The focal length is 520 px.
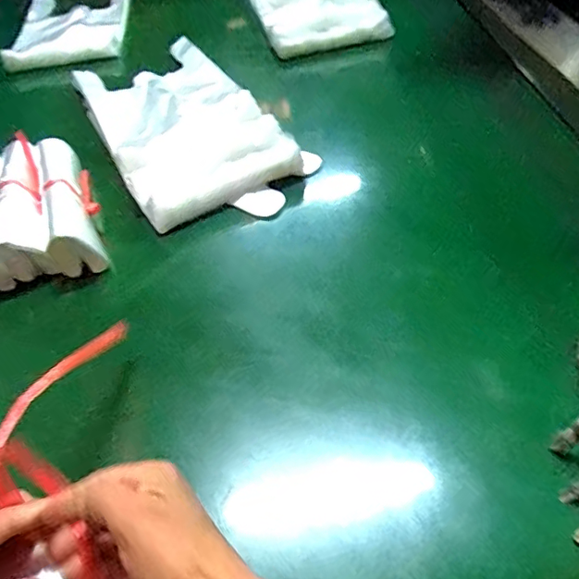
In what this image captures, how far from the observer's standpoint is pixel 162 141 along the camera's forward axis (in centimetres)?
66.3

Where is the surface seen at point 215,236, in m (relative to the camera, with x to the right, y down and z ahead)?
(-0.081, -0.058, 0.577)

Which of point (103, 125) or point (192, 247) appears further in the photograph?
point (103, 125)

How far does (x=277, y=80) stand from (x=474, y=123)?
310 millimetres

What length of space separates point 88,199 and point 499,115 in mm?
611

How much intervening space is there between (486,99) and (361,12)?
239 millimetres

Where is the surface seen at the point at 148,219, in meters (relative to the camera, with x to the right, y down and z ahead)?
(-0.152, -0.075, 0.566)

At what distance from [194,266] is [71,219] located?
0.566 ft

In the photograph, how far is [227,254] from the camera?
0.548 m

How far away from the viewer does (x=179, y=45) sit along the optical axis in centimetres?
84.7

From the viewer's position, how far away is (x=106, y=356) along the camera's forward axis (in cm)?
43.2

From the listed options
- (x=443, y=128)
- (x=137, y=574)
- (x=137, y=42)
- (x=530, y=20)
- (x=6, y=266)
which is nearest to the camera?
(x=137, y=574)

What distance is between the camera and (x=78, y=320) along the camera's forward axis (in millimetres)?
561

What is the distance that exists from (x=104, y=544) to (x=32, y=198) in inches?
15.37

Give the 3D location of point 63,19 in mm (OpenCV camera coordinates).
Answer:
(-430, -513, 999)

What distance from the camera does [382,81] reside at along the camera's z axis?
858mm

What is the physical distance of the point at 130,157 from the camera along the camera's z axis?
643 mm

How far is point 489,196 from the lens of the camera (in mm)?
726

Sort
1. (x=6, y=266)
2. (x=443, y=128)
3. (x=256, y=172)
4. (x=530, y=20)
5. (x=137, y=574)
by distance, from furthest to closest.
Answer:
(x=443, y=128) → (x=530, y=20) → (x=256, y=172) → (x=6, y=266) → (x=137, y=574)

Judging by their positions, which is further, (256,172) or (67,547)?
(256,172)

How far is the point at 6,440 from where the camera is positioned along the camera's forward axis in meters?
0.321

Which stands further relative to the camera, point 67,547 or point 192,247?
point 192,247

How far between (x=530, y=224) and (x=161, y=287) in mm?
476
